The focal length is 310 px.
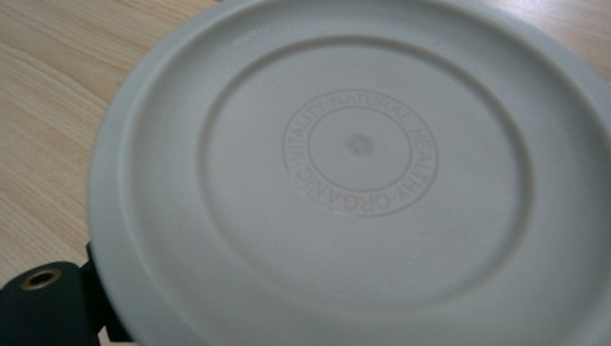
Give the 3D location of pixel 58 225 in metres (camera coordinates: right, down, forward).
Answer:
(-0.104, 0.022, 0.132)

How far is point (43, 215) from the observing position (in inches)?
5.28

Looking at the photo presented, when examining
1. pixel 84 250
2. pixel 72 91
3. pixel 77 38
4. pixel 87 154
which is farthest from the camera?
pixel 77 38

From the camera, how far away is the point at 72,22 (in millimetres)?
204

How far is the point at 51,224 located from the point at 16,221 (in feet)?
0.051

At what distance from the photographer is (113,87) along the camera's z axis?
173 mm

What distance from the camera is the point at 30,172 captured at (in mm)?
146

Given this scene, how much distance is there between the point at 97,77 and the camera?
17.7 cm

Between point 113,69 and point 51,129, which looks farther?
point 113,69

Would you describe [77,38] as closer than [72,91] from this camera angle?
No

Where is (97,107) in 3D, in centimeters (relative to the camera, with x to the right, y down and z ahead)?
(-11.0, -3.5, 16.5)

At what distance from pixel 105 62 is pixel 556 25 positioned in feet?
0.897

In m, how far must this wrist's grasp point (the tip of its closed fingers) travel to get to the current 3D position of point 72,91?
0.159

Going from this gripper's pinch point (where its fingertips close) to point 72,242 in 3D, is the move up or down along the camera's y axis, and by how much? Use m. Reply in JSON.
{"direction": "down", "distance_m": 0.020}

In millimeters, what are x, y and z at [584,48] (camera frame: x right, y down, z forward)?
(161, -72, 179)

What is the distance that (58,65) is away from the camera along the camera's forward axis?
7.22 inches

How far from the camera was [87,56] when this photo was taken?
0.612ft

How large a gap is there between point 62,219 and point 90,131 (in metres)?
0.048

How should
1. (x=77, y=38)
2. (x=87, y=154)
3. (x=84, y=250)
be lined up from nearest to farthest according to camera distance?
1. (x=84, y=250)
2. (x=87, y=154)
3. (x=77, y=38)

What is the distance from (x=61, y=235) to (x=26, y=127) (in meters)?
0.071

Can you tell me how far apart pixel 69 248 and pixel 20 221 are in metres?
0.028

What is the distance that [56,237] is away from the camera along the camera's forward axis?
129 mm

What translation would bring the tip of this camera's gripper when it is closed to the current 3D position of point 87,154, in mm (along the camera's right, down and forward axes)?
(-114, -17, 38)

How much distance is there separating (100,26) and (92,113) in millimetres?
77

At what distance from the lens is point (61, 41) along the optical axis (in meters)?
0.195
